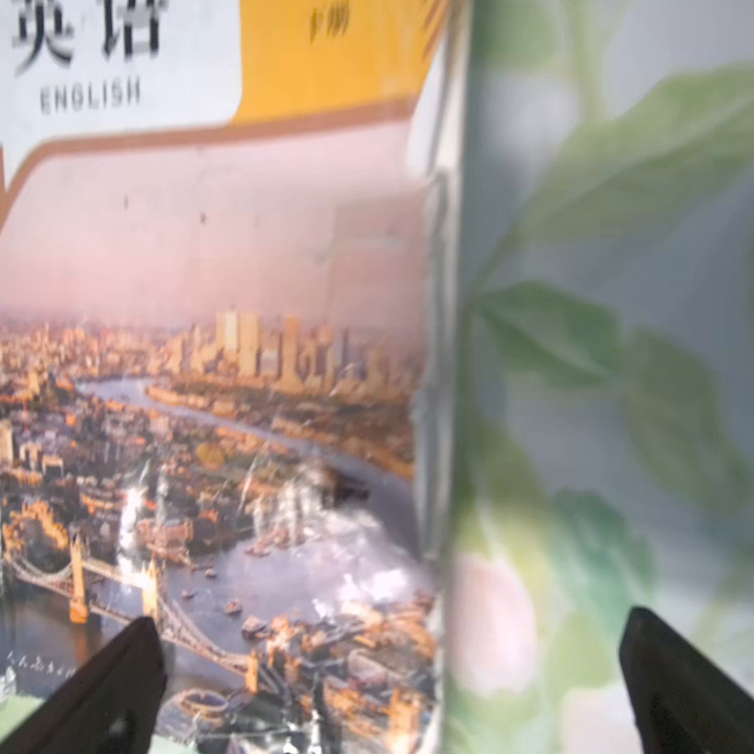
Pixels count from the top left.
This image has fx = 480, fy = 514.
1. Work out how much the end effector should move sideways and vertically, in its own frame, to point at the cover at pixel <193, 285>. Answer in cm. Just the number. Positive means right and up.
-5.5, 4.1
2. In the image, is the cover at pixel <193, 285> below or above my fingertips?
above
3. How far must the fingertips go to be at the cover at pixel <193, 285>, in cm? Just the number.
9.9
